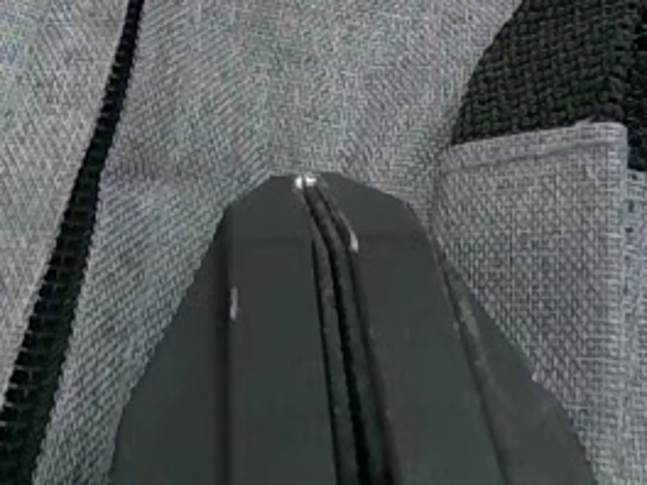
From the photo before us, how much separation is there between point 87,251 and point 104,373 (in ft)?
0.04

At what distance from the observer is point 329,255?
7.7 cm

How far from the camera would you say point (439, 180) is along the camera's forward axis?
0.10 metres

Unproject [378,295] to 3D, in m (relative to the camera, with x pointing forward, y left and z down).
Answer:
(0.072, -0.004, 0.004)

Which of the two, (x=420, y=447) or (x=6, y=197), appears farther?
(x=6, y=197)

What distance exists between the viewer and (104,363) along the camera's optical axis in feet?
0.28

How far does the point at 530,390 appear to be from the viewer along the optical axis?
7.0 cm

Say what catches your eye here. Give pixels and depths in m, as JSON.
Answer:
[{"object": "zipper", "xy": [72, 263], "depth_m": 0.090}]

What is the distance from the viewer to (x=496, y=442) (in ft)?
0.21

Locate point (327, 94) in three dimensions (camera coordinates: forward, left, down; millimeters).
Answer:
(108, 0, -17)

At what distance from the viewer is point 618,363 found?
9.0 cm

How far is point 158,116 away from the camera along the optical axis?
10.1 cm

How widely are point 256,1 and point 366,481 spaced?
0.213ft

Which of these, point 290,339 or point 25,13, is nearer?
point 290,339

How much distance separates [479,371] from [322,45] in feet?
0.17

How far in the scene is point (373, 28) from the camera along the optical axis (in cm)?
11.2
